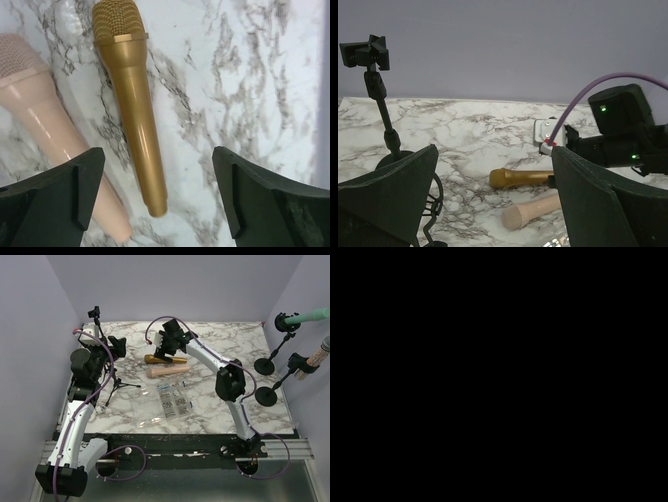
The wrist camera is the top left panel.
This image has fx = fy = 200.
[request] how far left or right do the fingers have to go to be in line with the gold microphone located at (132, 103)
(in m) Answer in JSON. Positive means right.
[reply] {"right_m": -0.025}
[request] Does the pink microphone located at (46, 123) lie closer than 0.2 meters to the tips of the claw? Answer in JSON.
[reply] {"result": true}
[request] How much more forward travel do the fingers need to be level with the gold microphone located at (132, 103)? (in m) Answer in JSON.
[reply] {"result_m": 0.056}
